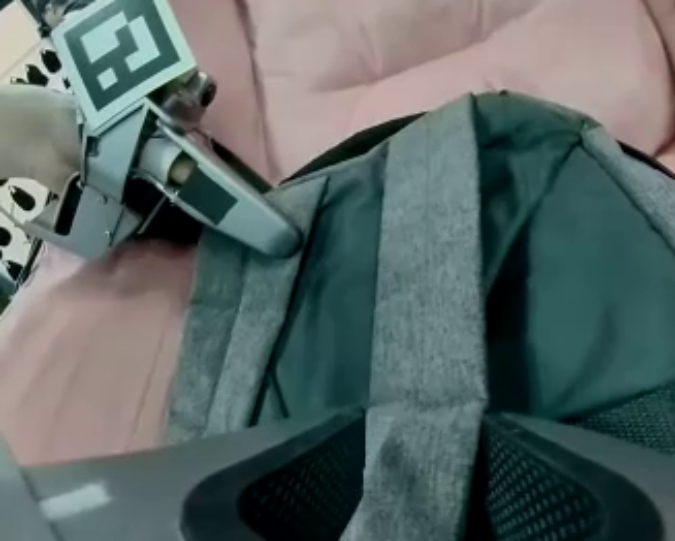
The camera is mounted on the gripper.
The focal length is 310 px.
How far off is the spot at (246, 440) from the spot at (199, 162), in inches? I'd say 6.4 in.
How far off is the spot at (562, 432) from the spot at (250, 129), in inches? I'd say 13.3 in.
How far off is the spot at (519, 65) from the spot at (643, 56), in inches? I'd say 3.4 in.
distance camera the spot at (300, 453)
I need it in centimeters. Maybe 7.4 cm.
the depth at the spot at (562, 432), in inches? About 2.6 in from the camera.
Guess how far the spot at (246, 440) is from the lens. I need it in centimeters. That's 7.7 cm.
